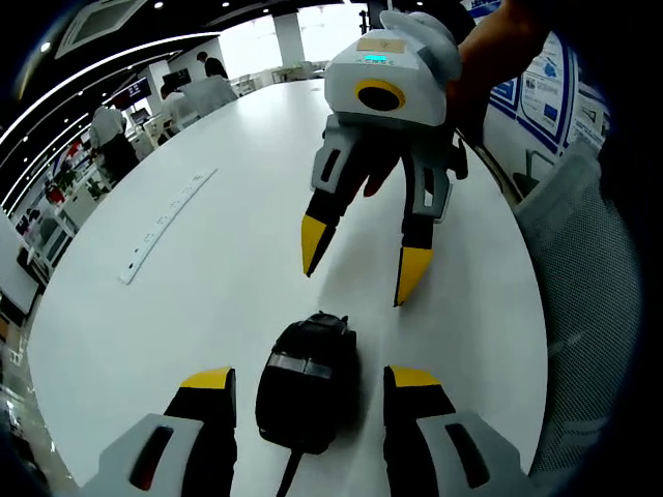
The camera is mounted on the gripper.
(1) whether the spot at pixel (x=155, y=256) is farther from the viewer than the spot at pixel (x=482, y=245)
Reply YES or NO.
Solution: YES
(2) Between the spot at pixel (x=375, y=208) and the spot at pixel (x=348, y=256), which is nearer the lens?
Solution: the spot at pixel (x=348, y=256)
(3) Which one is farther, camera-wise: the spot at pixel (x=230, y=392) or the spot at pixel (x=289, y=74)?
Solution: the spot at pixel (x=289, y=74)
